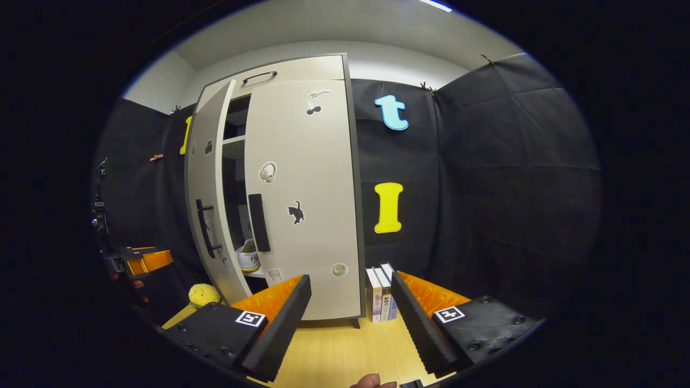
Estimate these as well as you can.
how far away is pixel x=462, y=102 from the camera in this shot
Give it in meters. 0.699 meters.
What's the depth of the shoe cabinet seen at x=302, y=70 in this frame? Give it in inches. 14.3 inches.
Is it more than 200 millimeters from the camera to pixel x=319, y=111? Yes.
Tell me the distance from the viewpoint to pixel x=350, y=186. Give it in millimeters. 401 millimeters.
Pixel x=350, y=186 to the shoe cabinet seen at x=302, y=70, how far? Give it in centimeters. 42.6 centimeters.
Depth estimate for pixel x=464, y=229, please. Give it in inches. 30.2 inches.
